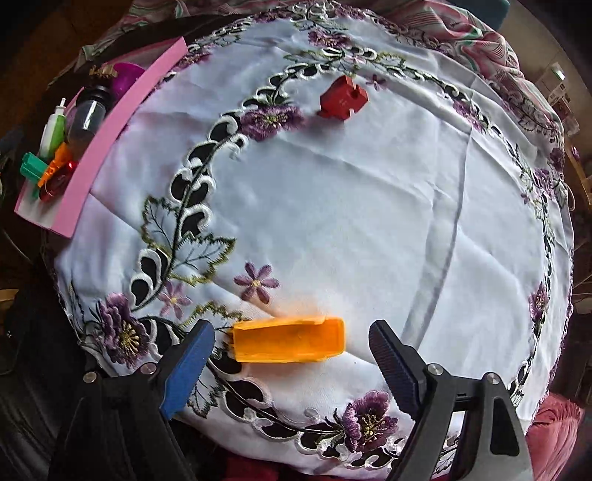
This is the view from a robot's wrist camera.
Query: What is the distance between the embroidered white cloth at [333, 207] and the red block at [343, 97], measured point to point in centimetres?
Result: Looks like 10.3cm.
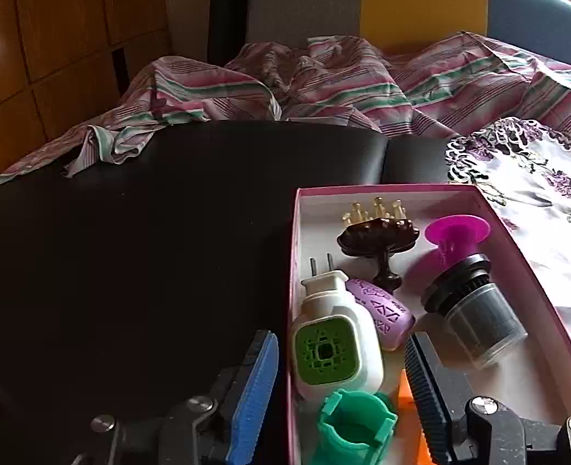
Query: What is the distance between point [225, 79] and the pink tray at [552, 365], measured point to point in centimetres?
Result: Looks like 72.8cm.
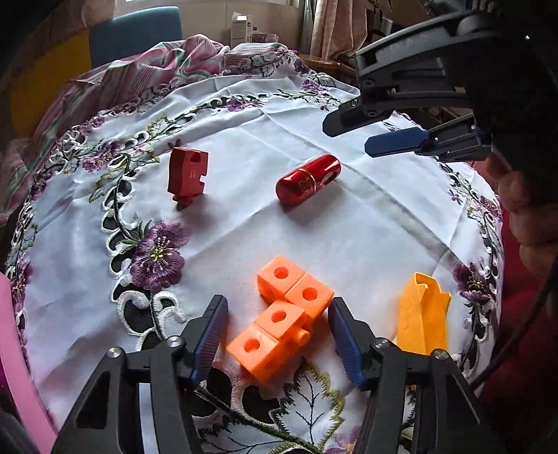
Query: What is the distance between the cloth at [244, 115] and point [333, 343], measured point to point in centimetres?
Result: Looks like 29.2cm.
